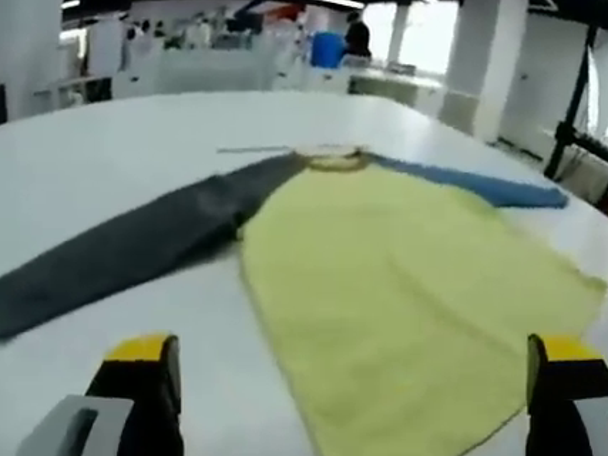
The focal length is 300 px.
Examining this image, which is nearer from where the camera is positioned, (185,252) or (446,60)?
(185,252)

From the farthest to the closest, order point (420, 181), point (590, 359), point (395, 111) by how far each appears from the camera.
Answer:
point (395, 111), point (420, 181), point (590, 359)

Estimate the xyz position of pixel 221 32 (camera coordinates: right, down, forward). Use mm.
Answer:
(-1707, -3608, 4698)

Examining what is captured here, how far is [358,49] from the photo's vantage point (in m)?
3.697

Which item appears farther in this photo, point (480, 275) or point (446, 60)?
point (446, 60)

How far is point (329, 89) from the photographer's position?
2386 mm

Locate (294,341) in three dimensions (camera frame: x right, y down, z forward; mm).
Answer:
(-9, 78, 200)

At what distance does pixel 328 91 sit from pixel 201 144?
7.128 ft

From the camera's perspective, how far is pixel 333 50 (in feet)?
7.863

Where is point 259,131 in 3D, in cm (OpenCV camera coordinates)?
(-9.4, -19.3, 59.2)

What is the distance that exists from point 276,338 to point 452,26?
222.27 inches

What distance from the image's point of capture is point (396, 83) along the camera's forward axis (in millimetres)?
2705

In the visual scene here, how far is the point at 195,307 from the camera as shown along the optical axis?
8.59 inches

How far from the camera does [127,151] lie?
0.467m

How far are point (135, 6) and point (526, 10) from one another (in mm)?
6956

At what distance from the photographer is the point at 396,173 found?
451 mm

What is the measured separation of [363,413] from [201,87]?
1152 mm

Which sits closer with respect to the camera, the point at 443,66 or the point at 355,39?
the point at 355,39

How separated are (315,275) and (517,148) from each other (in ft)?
16.525

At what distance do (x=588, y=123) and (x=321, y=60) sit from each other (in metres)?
2.395

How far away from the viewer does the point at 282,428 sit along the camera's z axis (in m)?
0.147

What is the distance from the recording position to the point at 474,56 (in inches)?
127.35

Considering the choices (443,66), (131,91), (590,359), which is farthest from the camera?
(443,66)
